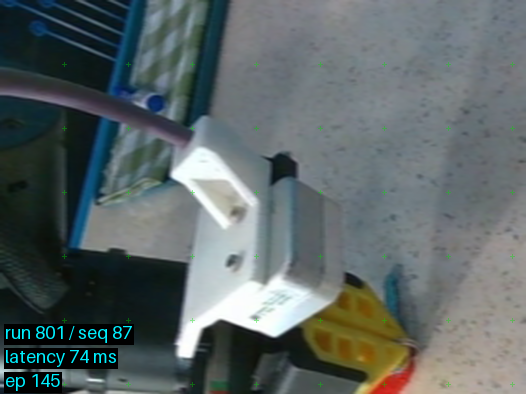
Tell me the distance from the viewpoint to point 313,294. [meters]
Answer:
0.203
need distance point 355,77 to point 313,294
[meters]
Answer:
0.233
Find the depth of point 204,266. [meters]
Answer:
0.229
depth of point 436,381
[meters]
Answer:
0.282
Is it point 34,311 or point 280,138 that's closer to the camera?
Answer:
point 34,311
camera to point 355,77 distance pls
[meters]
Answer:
0.406
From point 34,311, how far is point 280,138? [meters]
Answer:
0.246
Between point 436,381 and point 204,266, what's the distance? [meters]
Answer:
0.127
